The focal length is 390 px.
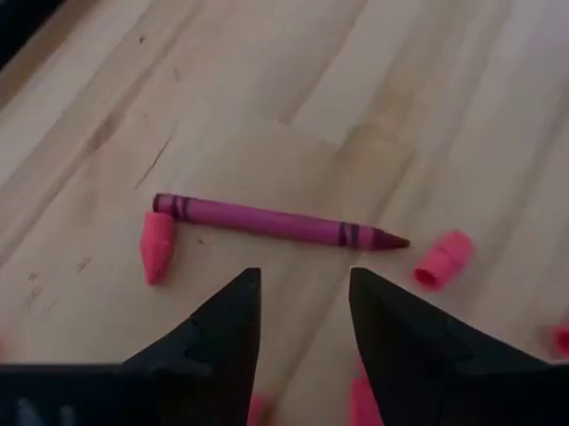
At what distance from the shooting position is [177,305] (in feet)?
0.434

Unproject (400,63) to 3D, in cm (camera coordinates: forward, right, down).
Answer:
(16.1, 4.8, -6.2)

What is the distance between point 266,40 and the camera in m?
0.169

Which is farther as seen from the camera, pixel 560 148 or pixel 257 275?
pixel 560 148

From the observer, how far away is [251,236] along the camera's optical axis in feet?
0.457

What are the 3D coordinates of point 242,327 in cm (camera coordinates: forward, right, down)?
(7.1, -0.8, 2.1)

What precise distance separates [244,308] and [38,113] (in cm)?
14.5

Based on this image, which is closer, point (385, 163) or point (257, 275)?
point (257, 275)

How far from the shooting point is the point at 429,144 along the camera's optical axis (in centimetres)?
14.8

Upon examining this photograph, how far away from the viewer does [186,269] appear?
0.136 meters

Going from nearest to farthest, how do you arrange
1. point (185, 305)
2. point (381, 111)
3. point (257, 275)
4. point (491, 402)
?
point (491, 402) < point (257, 275) < point (185, 305) < point (381, 111)

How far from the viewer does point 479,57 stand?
0.160 metres

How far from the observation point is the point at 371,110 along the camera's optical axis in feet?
0.506

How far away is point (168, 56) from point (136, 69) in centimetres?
1.5

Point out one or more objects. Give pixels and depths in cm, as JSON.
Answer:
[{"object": "pink crayon", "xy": [276, 223], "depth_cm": 13.6}]

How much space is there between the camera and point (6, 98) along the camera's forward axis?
0.545 ft

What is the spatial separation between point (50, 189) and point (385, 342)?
0.456 feet

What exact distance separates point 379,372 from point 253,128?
104 millimetres
